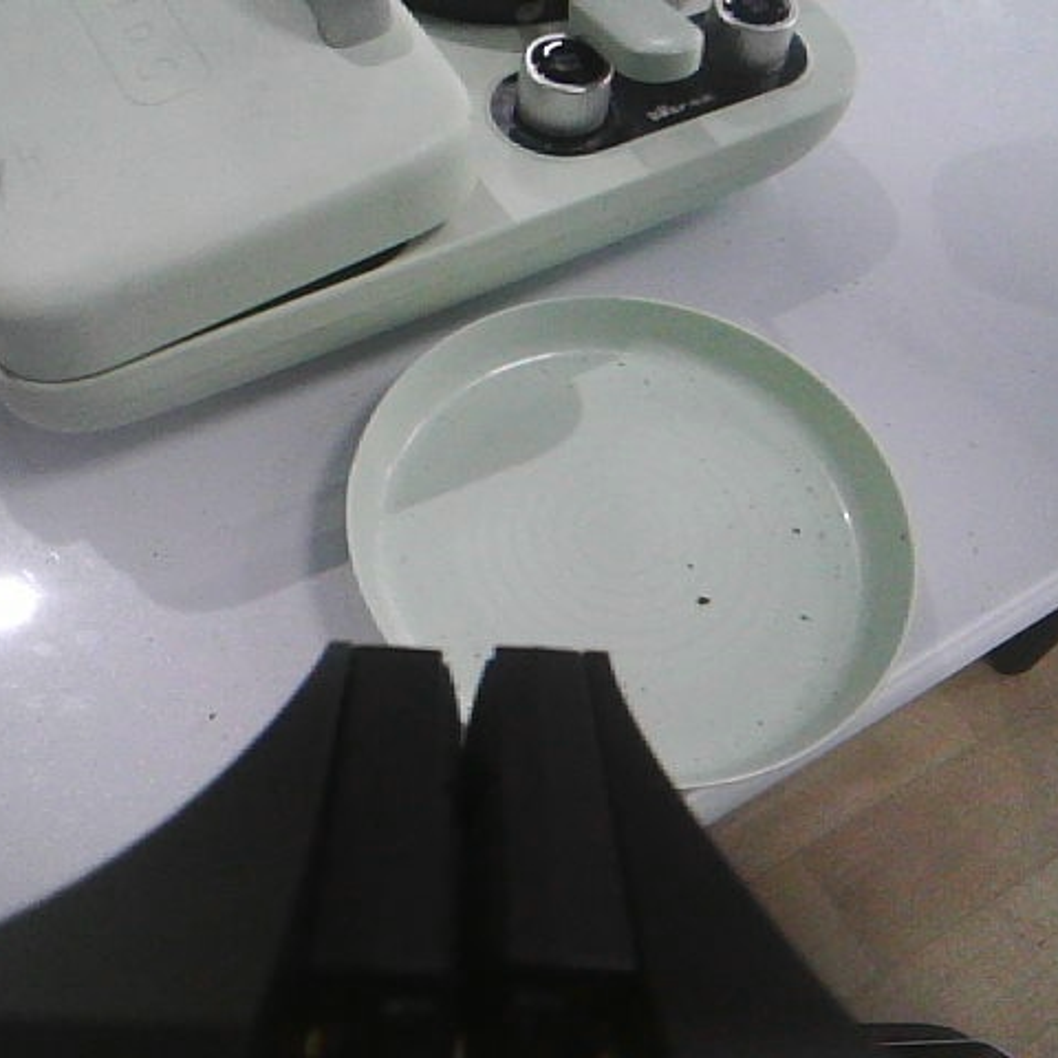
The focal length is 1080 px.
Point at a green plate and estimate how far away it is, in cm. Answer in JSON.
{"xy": [616, 474], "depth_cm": 37.9}
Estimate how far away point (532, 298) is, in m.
0.426
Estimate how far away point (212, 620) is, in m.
0.346
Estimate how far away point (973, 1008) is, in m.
1.012
